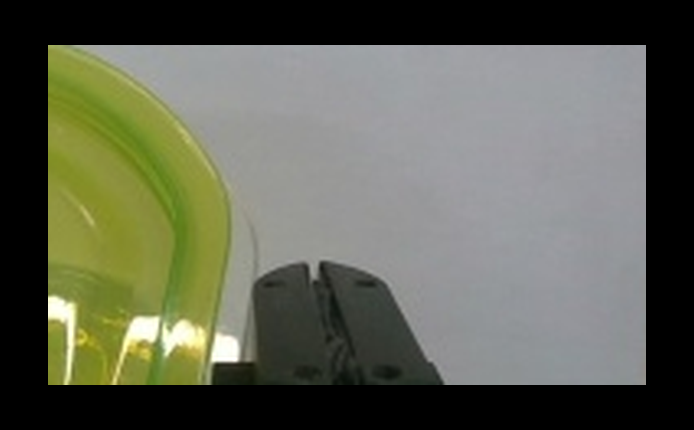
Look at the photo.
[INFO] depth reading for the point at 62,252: 155 mm
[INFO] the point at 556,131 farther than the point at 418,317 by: 26 mm
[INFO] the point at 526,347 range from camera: 158 mm
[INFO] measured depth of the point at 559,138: 185 mm
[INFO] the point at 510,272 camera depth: 167 mm
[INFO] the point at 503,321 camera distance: 160 mm
